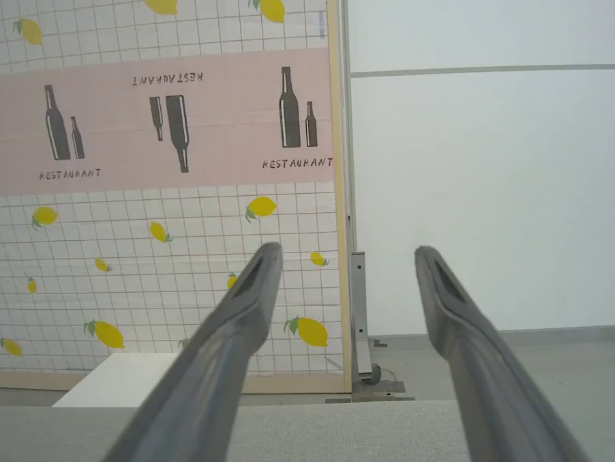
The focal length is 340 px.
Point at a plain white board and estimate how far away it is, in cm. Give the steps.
Position in the image: (551, 172)
Opposite edges: (547, 71), (556, 327)
Size in the image = sqrt((556 - 547)^2 + (327 - 71)^2) = 256 px
Physical size: about 68.6 cm
Distance = focal length * physical size / size in the image = 340 * 68.6 / 256 = 91.1 cm
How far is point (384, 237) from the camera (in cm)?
91.6
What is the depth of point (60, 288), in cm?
84.1
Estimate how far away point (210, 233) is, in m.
0.787
